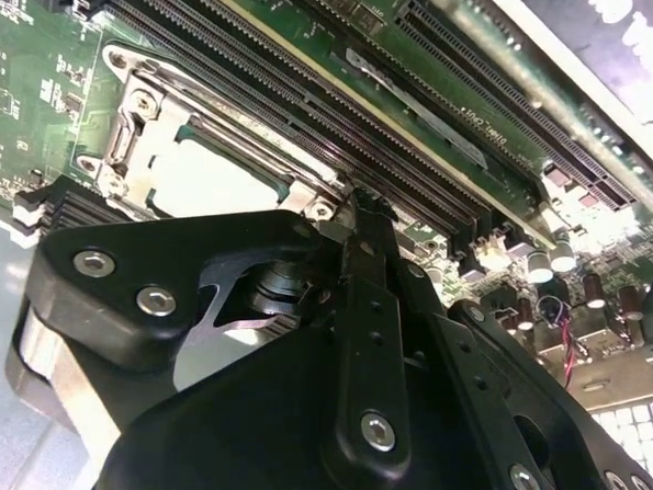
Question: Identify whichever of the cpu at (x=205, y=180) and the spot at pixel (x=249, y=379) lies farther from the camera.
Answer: The cpu at (x=205, y=180).

